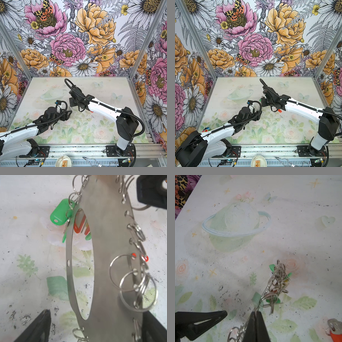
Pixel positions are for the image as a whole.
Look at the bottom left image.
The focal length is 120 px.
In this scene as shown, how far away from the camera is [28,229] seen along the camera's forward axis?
21.9 centimetres

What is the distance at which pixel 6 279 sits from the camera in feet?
0.59

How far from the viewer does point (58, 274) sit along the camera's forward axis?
20.6 centimetres

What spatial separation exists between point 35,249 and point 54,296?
7.8 cm

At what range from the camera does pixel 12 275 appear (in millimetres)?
186

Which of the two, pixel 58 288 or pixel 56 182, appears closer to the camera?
pixel 58 288

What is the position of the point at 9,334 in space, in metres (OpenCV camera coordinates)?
(-0.084, 0.082, 0.162)

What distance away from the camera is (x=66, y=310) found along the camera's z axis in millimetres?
189

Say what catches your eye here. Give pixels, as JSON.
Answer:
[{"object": "green-headed key", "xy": [60, 212]}, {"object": "keyring", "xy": [107, 247]}]

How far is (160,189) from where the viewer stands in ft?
0.21

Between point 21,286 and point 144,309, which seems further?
point 21,286

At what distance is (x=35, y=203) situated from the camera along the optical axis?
0.24 metres

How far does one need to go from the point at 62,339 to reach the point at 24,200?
0.23 m

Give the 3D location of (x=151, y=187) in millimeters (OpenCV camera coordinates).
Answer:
(41, -40, 67)

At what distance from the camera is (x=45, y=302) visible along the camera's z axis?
185mm

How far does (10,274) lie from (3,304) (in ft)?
0.12

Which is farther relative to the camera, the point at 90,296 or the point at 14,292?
the point at 90,296

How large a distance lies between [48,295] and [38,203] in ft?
0.54
